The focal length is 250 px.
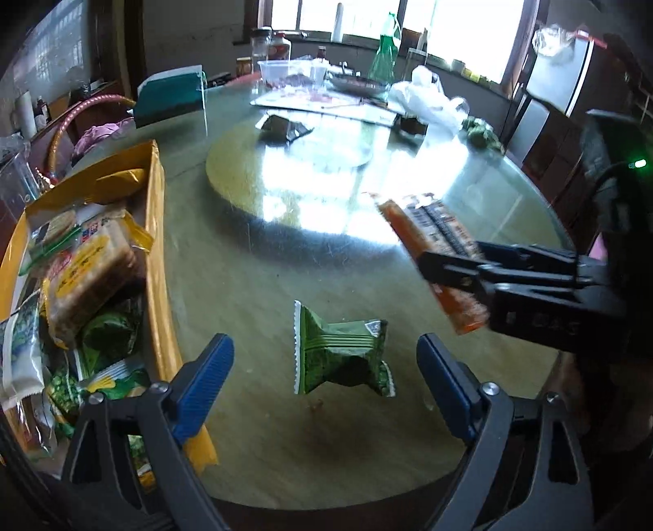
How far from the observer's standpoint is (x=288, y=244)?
23.3 cm

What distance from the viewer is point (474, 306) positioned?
0.126 meters

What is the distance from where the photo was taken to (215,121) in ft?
1.247

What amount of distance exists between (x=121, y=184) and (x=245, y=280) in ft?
0.506

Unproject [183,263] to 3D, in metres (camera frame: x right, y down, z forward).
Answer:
(-0.130, -0.006, 0.207)

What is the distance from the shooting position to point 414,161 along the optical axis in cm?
33.5

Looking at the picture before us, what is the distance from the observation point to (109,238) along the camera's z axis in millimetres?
118

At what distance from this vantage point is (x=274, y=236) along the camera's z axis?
0.775 feet

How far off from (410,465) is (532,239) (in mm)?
371

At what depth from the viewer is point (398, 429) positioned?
148 millimetres

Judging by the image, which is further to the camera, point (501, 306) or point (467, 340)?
point (467, 340)

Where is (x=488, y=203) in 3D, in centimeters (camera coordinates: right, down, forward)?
(26.2, -10.6, 32.7)

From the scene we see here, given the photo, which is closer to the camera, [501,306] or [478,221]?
[501,306]

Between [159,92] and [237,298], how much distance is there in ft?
1.379

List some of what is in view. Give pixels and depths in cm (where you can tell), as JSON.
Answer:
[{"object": "small green snack packet", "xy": [343, 353]}, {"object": "yellow tray", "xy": [157, 229], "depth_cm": 15.4}, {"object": "chair", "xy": [559, 144]}]

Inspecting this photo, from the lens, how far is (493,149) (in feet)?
1.521

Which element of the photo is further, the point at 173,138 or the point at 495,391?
the point at 173,138

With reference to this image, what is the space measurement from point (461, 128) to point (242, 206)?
0.577m
